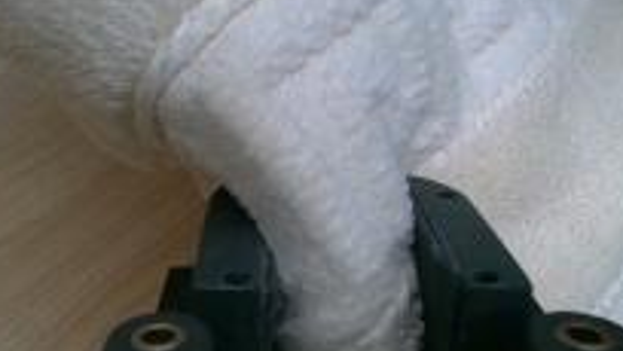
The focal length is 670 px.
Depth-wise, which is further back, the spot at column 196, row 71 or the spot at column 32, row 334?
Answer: The spot at column 32, row 334, I'd say.
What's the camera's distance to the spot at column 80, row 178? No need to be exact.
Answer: Roughly 18 cm.
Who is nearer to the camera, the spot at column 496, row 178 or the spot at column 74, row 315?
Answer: Going with the spot at column 496, row 178.
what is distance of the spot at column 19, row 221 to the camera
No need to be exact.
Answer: Looks like 17 cm.
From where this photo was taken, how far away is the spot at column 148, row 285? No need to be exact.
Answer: Around 17 cm.
